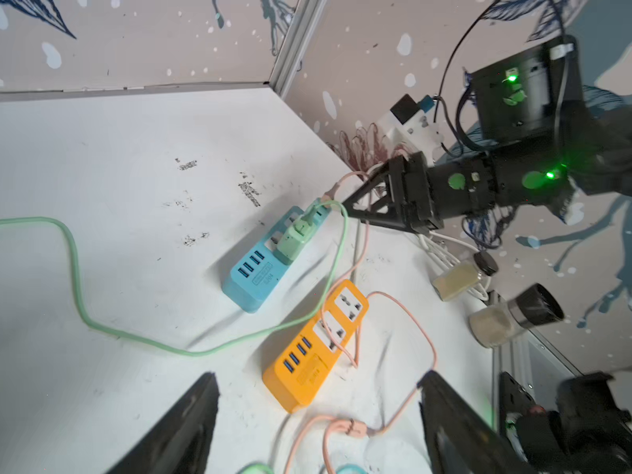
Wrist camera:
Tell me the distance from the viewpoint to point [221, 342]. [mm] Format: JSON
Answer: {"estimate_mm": 272}
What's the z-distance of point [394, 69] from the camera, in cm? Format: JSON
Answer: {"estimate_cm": 55.3}
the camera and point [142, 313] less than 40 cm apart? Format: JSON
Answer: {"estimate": true}
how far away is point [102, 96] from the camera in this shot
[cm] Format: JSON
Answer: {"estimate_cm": 36.7}
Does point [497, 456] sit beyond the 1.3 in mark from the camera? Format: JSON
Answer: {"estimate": true}
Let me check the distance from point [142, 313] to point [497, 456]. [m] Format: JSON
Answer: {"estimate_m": 0.279}
